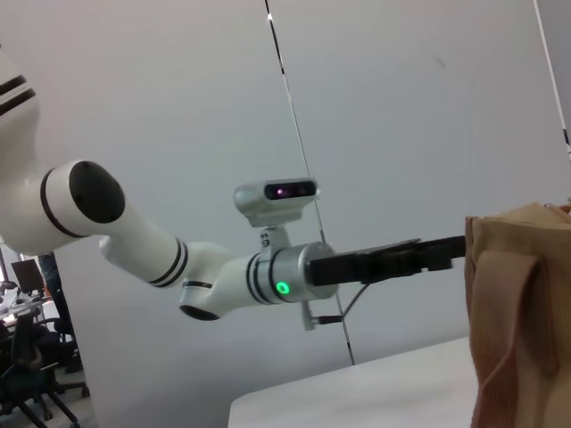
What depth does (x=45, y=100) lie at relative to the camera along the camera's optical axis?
2.689 ft

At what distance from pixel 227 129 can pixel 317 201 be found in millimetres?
180

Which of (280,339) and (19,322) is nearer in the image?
(280,339)

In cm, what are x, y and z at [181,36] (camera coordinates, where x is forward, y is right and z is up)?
(83.2, -16.8, 27.4)

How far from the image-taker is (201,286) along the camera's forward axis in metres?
0.599

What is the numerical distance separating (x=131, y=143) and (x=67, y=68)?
145 mm

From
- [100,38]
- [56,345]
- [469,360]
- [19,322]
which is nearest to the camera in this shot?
[469,360]

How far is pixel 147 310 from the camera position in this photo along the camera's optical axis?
33.06 inches

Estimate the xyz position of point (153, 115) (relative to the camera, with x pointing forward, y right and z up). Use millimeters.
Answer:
(831, -211, 153)

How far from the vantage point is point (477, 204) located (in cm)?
86.6

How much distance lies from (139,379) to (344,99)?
540 mm

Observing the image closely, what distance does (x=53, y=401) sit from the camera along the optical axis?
3.403 m

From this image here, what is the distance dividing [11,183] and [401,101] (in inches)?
23.20

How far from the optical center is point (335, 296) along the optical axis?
860 millimetres

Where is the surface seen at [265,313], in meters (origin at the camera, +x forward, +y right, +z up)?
(0.852, -0.041, -0.155)

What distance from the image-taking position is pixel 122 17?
32.49 inches

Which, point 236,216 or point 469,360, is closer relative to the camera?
point 469,360

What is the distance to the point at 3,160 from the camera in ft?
1.468

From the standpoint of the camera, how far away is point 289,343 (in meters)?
0.855

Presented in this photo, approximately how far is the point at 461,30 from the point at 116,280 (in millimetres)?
665

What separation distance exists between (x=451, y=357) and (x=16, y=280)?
15.846 ft

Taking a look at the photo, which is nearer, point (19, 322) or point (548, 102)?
point (548, 102)

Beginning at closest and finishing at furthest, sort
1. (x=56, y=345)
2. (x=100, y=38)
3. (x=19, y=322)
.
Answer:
(x=100, y=38) < (x=19, y=322) < (x=56, y=345)
